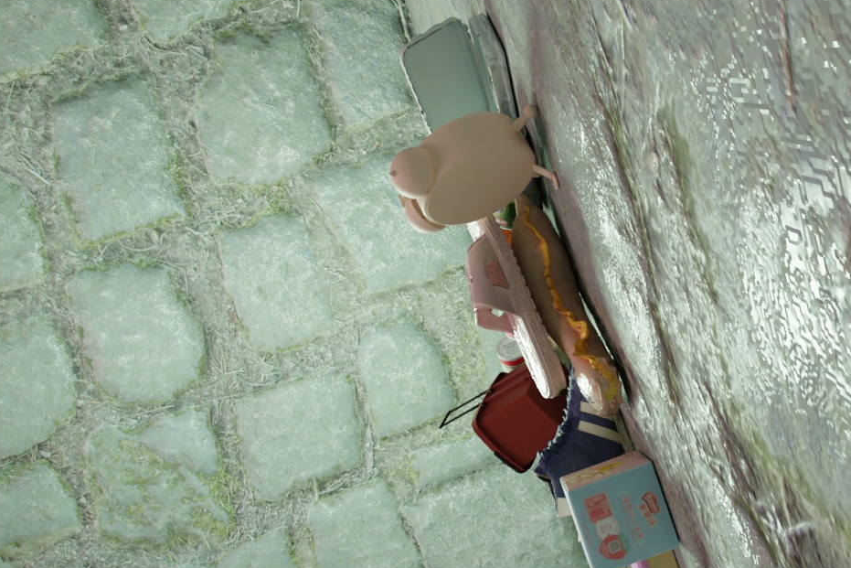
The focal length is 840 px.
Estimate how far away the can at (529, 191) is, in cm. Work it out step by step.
Edges: (535, 143), (504, 232)
True size across the line of sight ~ 11.2 cm
Apparent size = sqrt((535 - 504)**2 + (232 - 143)**2) = 94 px
Distance from the camera = focal length * true size / apparent size = 840 * 11.2 / 94 = 100.1 cm
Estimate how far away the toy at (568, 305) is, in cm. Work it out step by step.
Edges: (516, 198), (608, 414)
True size across the line of sight ~ 25.9 cm
Apparent size = sqrt((608 - 516)**2 + (414 - 198)**2) = 235 px
Distance from the camera = focal length * true size / apparent size = 840 * 25.9 / 235 = 92.6 cm
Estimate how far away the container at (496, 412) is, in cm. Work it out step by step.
Edges: (449, 410), (534, 459)
True size across the line of sight ~ 15.1 cm
Apparent size = sqrt((534 - 449)**2 + (459 - 410)**2) = 98 px
Distance from the camera = focal length * true size / apparent size = 840 * 15.1 / 98 = 129.4 cm
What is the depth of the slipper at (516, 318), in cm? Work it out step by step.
Edges: (478, 220), (555, 397)
True size across the line of sight ~ 22.0 cm
Apparent size = sqrt((555 - 478)**2 + (397 - 220)**2) = 193 px
Distance from the camera = focal length * true size / apparent size = 840 * 22.0 / 193 = 95.8 cm
